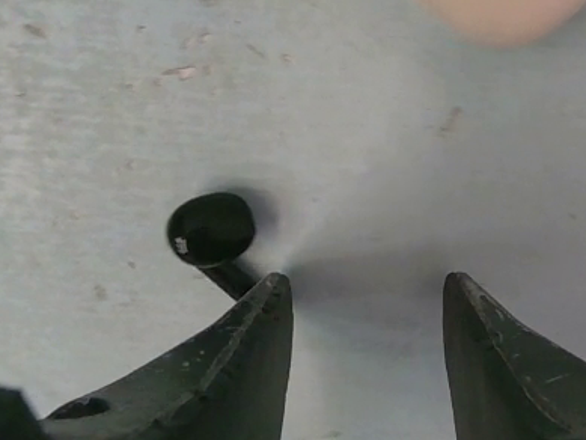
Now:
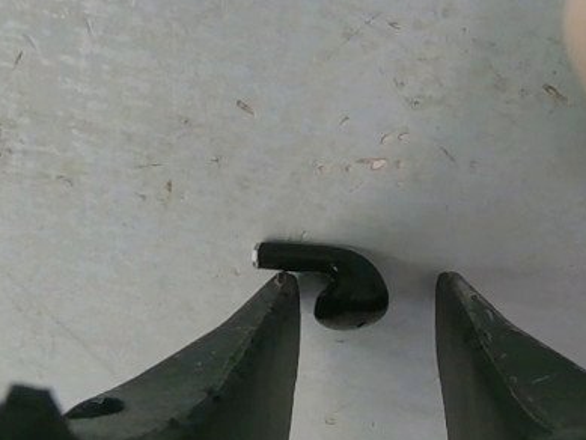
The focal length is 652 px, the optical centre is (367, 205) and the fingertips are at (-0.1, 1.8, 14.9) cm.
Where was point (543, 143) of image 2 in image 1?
[351, 23]
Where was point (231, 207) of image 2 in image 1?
[49, 144]
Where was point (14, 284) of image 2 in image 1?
out of view
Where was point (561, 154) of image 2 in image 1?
[372, 31]
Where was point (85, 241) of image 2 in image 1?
out of view
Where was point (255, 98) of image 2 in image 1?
[43, 19]
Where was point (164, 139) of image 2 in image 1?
out of view
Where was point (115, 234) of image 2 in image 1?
out of view
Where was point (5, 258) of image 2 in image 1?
out of view
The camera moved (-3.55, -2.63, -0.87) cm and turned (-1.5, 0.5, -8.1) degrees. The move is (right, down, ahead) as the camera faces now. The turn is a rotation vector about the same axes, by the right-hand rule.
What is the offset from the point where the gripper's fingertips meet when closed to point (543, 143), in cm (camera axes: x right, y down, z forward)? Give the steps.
Match in image 1: (351, 23)
Lens distortion: small
Corrected for the turn = (351, 23) rotated by (1.5, -0.5, 8.1) degrees = (372, 4)
Parallax in x = 372 − 543 = -171 px
Pixels from centre = 372 − 367 = 5 px
Depth = (focal length × move right − pixels from centre × move ahead) ÷ parallax = (652 × (-3.55) − 5 × (-0.87)) ÷ (-171) = (-2314.6 − (-4.35)) ÷ (-171) = -2310.25 ÷ (-171) = 13.5 cm
Right of the camera = (x − centre x) × depth ÷ focal length = (543 − 367) × 13.5 ÷ 652 = 3.6 cm
Down from the camera = (y − centre y) × depth ÷ focal length = (143 − 205) × 13.5 ÷ 652 = -1.3 cm
From the fingertips = (right, down, depth) − fingertips = (3.6, -1.3, 13.5) − (-0.1, 1.8, 14.9) = (3.7, -3.1, -1.4) cm
Between the fingers? no
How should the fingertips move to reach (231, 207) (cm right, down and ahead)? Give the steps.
Match in image 1: (49, 144)
Lens distortion: small
Corrected for the turn = (49, 144) rotated by (1.5, -0.5, 8.1) degrees = (54, 81)
Parallax in x = 54 − 231 = -177 px
Pixels from centre = 54 − 367 = -313 px
Depth = (focal length × move right − pixels from centre × move ahead) ÷ parallax = (652 × (-3.55) − (-313) × (-0.87)) ÷ (-177) = (-2314.6 − 272.31) ÷ (-177) = -2586.91 ÷ (-177) = 14.6 cm
Right of the camera = (x − centre x) × depth ÷ focal length = (231 − 367) × 14.6 ÷ 652 = -3.0 cm
Down from the camera = (y − centre y) × depth ÷ focal length = (207 − 205) × 14.6 ÷ 652 = 0.0 cm
From the fingertips = (right, down, depth) − fingertips = (-3.0, 0.0, 14.6) − (-0.1, 1.8, 14.9) = (-2.9, -1.8, -0.3) cm
Between the fingers? maybe
